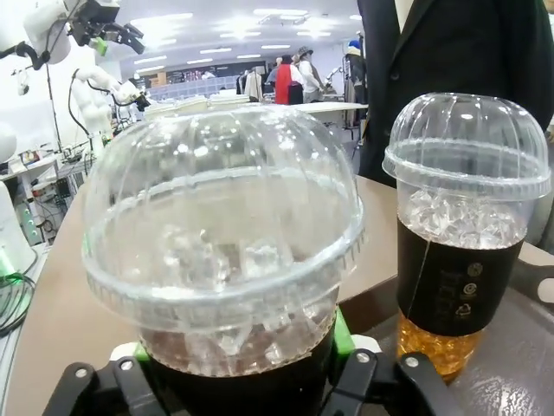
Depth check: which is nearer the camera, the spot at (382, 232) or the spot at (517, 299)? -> spot at (517, 299)
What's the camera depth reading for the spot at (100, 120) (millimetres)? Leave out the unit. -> 2198
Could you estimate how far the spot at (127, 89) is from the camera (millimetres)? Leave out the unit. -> 2204
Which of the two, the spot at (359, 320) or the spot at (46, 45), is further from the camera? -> spot at (46, 45)
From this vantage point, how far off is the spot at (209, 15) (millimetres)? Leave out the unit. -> 4893
